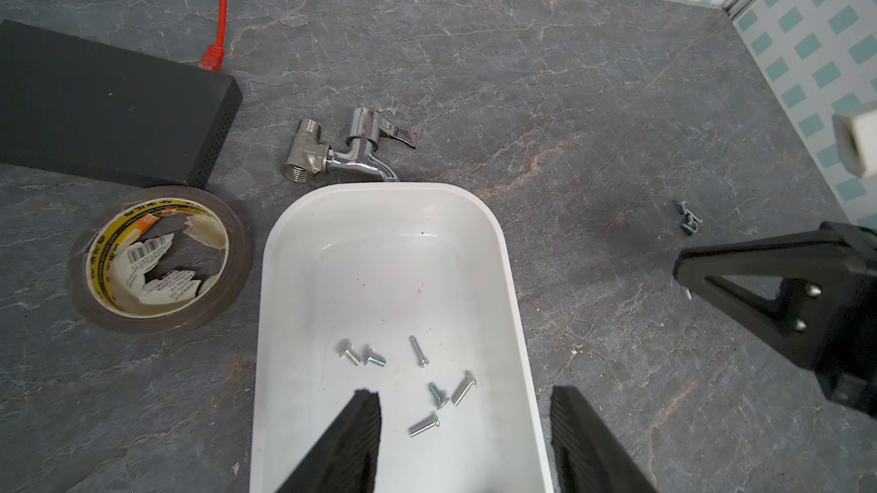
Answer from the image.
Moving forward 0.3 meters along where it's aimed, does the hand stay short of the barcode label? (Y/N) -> N
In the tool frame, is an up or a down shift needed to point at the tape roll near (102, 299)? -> down
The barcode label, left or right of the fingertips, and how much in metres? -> left: 0.229 meters
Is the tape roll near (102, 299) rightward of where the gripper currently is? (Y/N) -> N
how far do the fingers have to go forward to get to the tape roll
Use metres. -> around 0.105 meters
